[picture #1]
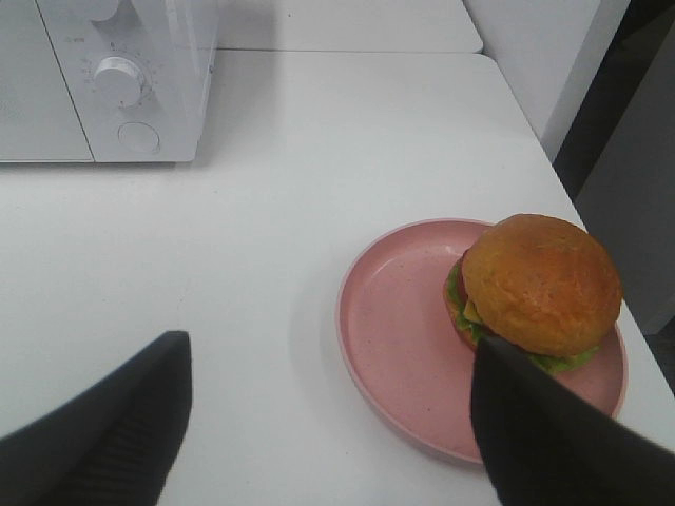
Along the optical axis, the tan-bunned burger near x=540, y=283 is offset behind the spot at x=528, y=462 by 24 centimeters.
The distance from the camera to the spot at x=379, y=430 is 36 centimeters.
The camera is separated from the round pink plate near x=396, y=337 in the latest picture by 41 centimeters.
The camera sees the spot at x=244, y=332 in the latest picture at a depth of 41 centimeters.
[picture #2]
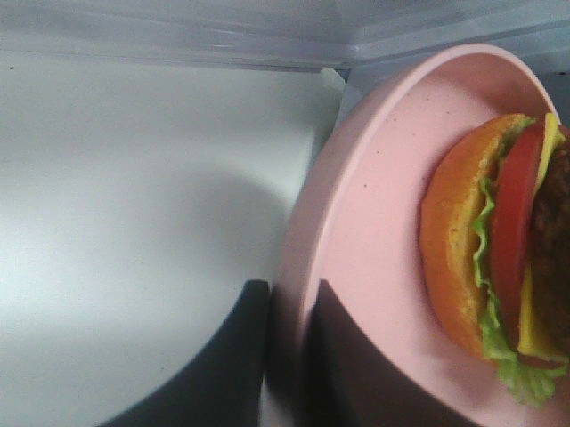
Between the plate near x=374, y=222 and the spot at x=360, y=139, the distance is 5 centimeters.
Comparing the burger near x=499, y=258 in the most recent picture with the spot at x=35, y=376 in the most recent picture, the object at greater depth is the spot at x=35, y=376 in the most recent picture.
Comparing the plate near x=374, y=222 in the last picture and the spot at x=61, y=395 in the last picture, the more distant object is the spot at x=61, y=395 in the last picture.
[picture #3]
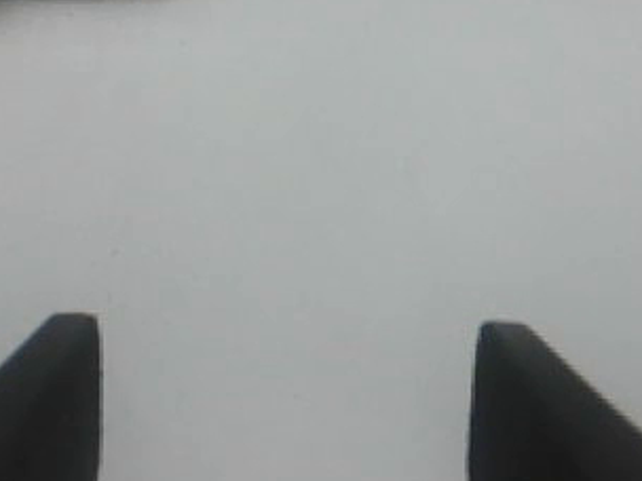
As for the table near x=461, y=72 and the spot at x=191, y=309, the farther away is the table near x=461, y=72.
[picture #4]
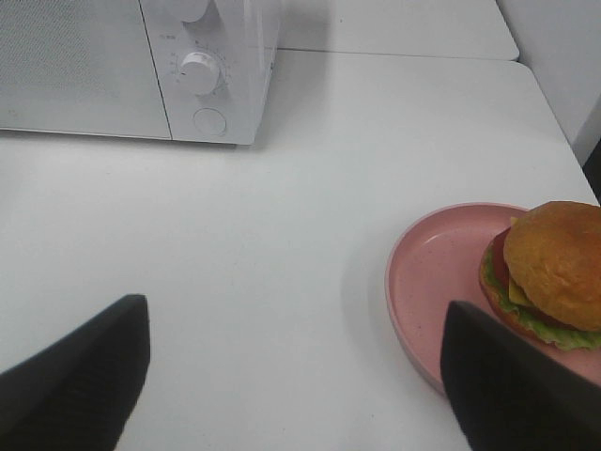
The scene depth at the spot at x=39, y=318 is 40 centimeters.
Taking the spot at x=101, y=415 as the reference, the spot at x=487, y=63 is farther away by 57 centimeters.
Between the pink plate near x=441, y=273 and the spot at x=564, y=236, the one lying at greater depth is the pink plate near x=441, y=273.
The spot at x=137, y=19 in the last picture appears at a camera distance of 42 centimeters.
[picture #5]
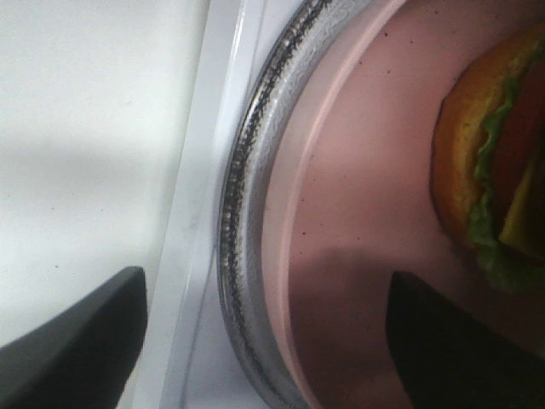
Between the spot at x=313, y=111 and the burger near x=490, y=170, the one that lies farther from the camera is the burger near x=490, y=170.
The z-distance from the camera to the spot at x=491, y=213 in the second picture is 15 centimeters.
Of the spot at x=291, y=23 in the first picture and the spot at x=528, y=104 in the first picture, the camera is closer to the spot at x=528, y=104 in the first picture.
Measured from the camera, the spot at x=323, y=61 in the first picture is 67 centimeters away.
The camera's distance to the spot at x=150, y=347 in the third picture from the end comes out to 41 centimeters.
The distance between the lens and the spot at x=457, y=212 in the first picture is 50 centimeters.
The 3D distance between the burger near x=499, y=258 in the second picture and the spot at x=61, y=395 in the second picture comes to 23 centimeters.
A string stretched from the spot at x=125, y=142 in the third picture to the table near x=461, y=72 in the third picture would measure 16 centimeters.
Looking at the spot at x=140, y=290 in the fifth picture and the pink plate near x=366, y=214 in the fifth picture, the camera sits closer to the spot at x=140, y=290 in the fifth picture.
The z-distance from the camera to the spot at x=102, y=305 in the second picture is 26 centimeters.
